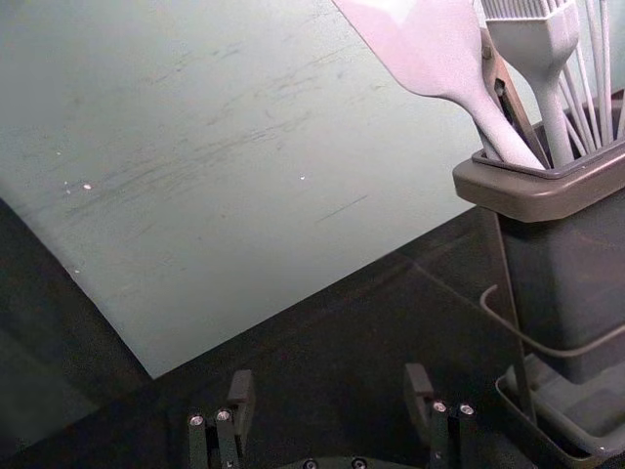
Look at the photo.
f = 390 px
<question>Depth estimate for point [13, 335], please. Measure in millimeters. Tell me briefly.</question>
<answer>Seen from the camera, point [13, 335] lies at a depth of 532 mm.</answer>
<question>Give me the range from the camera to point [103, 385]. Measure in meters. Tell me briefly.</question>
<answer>Looking through the camera, point [103, 385] is about 0.616 m away.</answer>
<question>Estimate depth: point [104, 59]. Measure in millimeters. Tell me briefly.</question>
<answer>Along the camera's viewing axis, point [104, 59] is 553 mm out.</answer>
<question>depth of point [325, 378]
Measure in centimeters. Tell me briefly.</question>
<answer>The depth of point [325, 378] is 32.0 cm.</answer>
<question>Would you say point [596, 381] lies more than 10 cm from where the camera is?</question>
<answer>Yes</answer>
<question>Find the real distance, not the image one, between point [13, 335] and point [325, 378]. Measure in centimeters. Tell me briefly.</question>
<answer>Point [325, 378] lies at a distance from point [13, 335] of about 48.0 cm.</answer>
